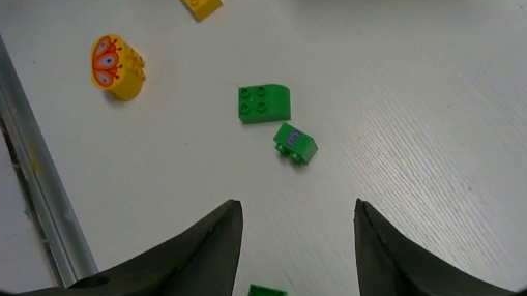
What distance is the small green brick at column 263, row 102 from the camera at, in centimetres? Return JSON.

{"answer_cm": 38.2}

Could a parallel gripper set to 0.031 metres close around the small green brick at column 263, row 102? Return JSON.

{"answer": false}

